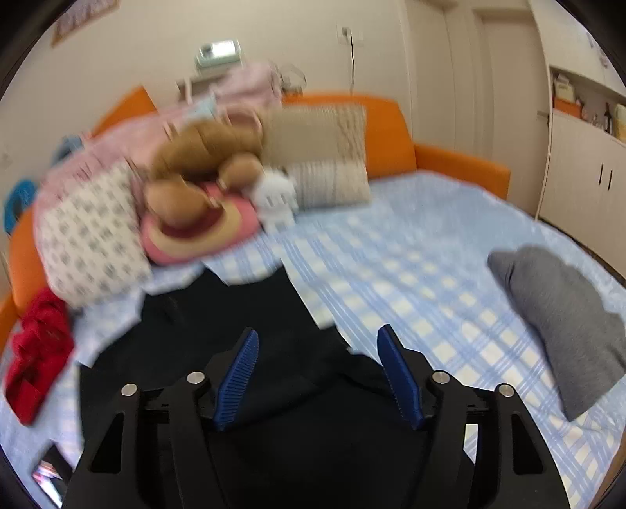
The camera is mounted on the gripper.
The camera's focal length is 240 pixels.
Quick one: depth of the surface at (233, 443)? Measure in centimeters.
19.7
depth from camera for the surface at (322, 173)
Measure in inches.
26.2
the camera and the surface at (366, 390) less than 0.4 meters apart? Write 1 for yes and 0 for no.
1
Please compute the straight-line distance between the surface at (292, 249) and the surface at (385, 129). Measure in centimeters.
70.2
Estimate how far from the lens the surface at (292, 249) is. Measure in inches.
22.0
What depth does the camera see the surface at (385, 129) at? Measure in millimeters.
853
